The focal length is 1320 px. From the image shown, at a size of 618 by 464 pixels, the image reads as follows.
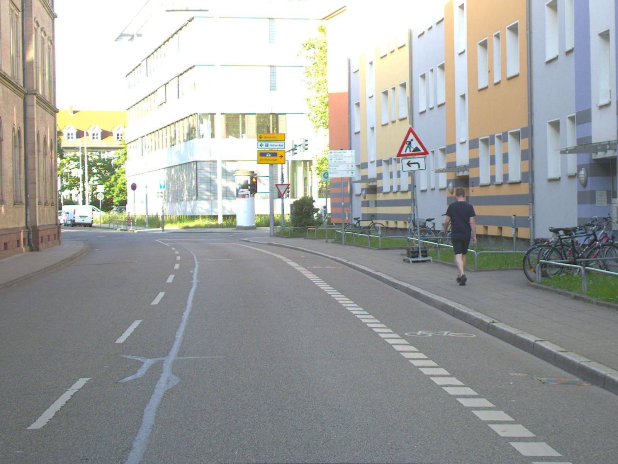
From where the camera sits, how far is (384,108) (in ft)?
186

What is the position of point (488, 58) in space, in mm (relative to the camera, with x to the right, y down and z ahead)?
(5245, -5023, 38653)

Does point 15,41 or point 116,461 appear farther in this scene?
point 15,41

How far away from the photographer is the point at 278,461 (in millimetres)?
8204

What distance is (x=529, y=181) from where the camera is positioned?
34.4m

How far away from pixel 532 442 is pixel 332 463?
1.65 metres

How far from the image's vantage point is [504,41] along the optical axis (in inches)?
1443

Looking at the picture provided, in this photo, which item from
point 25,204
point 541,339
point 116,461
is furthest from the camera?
point 25,204

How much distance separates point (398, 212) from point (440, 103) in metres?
8.58

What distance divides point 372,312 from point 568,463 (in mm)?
11402

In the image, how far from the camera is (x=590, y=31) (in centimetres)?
2816

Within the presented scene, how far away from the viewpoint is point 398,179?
54.5 m

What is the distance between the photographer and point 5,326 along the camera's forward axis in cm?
1842

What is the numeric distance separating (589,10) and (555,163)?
468 cm

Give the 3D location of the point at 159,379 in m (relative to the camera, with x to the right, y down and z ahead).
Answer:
(-1.37, 1.34, 12.13)

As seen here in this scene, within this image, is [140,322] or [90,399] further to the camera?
[140,322]

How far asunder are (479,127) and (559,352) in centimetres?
2658

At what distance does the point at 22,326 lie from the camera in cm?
1833

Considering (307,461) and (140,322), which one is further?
(140,322)

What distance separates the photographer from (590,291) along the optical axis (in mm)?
19964

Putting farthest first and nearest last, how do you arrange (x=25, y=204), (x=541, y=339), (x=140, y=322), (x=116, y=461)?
(x=25, y=204), (x=140, y=322), (x=541, y=339), (x=116, y=461)

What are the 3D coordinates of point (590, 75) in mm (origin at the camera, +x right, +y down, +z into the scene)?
(6022, -3313, 28232)

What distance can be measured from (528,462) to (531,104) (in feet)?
87.3
